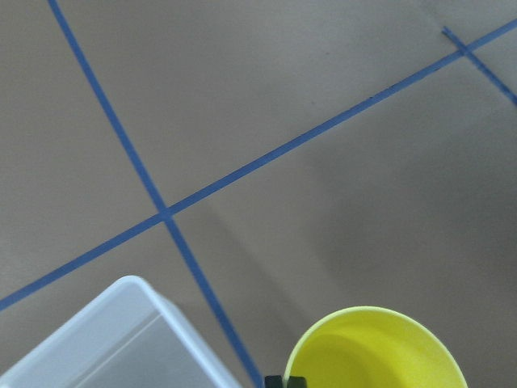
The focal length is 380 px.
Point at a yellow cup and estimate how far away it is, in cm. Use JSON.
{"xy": [365, 347], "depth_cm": 22.1}
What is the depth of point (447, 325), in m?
0.344
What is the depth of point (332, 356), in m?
0.230
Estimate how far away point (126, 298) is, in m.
0.309
